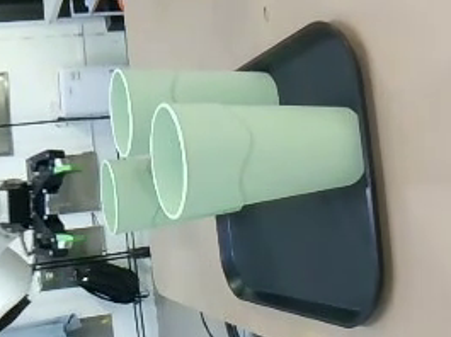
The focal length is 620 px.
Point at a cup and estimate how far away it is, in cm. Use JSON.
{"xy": [223, 159], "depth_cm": 42.8}
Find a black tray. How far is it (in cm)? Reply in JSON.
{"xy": [298, 256], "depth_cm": 61.1}
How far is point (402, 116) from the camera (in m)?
0.43
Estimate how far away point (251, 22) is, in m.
0.65
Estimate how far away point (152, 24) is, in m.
1.00
